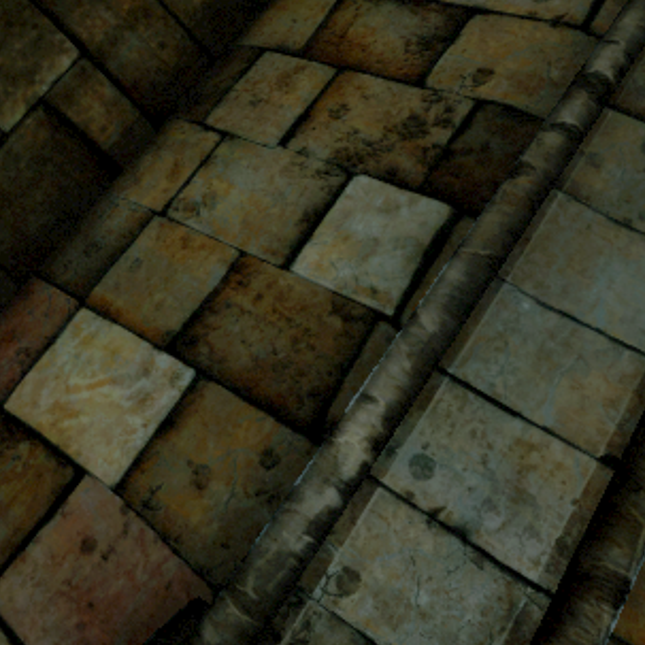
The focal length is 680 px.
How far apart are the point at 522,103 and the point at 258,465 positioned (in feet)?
4.89

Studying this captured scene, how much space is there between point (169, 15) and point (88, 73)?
1.45 ft

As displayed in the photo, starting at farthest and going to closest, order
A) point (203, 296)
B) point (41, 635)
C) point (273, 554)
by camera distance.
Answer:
point (203, 296)
point (41, 635)
point (273, 554)

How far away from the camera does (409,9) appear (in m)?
2.70

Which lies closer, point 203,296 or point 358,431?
point 358,431

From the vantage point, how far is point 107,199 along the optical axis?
2629 millimetres

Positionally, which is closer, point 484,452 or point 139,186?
point 484,452

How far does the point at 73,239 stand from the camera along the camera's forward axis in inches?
101

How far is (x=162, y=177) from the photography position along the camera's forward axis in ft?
8.48

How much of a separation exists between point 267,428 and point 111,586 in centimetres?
61

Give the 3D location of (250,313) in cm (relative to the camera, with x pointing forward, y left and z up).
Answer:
(219, 24, 3)

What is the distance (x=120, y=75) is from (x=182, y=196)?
614 mm

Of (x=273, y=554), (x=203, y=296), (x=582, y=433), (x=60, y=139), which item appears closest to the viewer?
(x=273, y=554)

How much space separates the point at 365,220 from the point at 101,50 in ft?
4.28

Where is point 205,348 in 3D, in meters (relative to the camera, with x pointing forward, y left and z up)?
(2.17, 0.39, -0.08)

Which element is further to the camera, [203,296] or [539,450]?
[203,296]

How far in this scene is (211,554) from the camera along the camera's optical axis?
6.10ft

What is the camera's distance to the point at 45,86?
249 cm

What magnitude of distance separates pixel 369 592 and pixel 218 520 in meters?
0.55

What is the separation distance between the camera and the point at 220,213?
95.5 inches

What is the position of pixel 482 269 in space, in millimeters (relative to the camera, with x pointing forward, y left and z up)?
(1749, -392, 138)

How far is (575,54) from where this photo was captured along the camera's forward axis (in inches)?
94.9

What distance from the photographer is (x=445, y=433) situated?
163 centimetres
